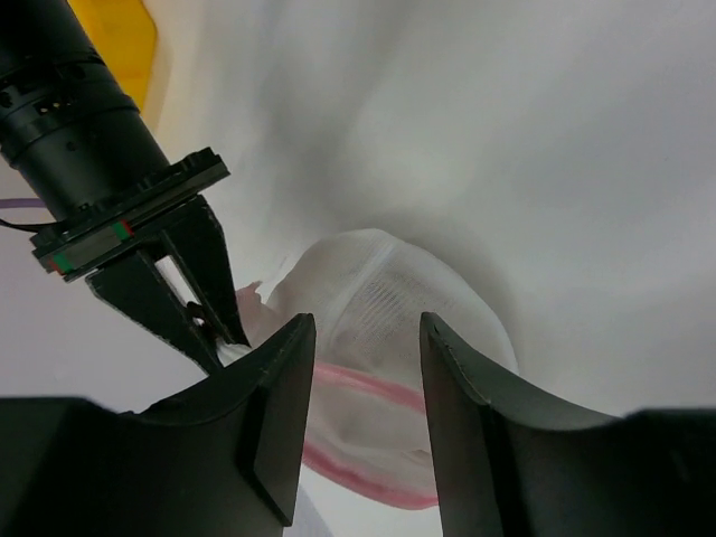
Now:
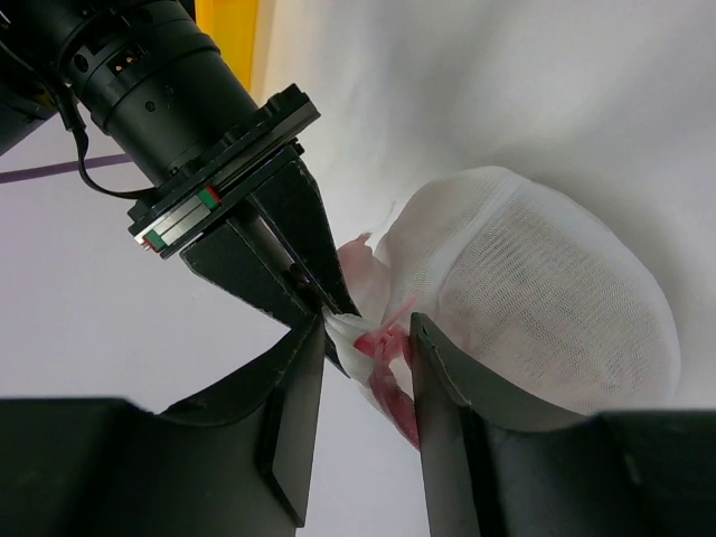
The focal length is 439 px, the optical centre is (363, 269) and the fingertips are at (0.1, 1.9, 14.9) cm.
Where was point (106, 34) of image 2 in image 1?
[36, 80]
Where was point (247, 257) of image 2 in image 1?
[152, 287]
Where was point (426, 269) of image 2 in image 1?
[319, 313]
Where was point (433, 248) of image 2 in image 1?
[325, 296]
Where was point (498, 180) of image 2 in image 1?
[379, 240]
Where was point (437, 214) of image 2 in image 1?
[328, 267]
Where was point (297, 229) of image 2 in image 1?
[201, 265]
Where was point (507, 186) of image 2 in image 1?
[386, 245]
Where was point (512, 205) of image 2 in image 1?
[392, 261]
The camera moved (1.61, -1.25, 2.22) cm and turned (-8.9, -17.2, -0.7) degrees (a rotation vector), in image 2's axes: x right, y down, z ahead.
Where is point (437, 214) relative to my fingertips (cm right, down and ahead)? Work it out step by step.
Same point in image 1: (328, 267)
Lens distortion: small
Without the rotation = (328, 267) rotated by (8.9, 17.2, 0.7) degrees = (463, 197)
Disparity in x = 463 - 437 = 26 px
Pixels from centre = 463 - 363 = 100 px
Depth = (focal length * move right - pixels from centre * move ahead) / disparity = (439 * 1.61 - 100 * 2.22) / 26 = (706.79 - 222) / 26 = 484.79 / 26 = 18.6 cm
Right of the camera = (x - centre x) * depth / focal length = (437 - 363) * 18.6 / 439 = 3.1 cm
Down from the camera = (y - centre y) * depth / focal length = (214 - 269) * 18.6 / 439 = -2.3 cm
From the fingertips = (right, down, depth) - fingertips = (3.1, -2.3, 18.6) - (0.1, 1.9, 14.9) = (3.0, -4.2, 3.7) cm
Between the fingers? no
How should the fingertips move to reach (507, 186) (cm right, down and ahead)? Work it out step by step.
Same point in image 1: (386, 245)
Lens distortion: small
Without the rotation = (386, 245) rotated by (8.9, 17.2, 0.7) degrees = (528, 172)
Disparity in x = 528 - 507 = 21 px
Pixels from centre = 528 - 363 = 165 px
Depth = (focal length * move right - pixels from centre * move ahead) / disparity = (439 * 1.61 - 165 * 2.22) / 21 = (706.79 - 366.3) / 21 = 340.49 / 21 = 16.2 cm
Right of the camera = (x - centre x) * depth / focal length = (507 - 363) * 16.2 / 439 = 5.3 cm
Down from the camera = (y - centre y) * depth / focal length = (186 - 269) * 16.2 / 439 = -3.1 cm
From the fingertips = (right, down, depth) - fingertips = (5.3, -3.1, 16.2) - (0.1, 1.9, 14.9) = (5.2, -5.0, 1.3) cm
Between the fingers? no
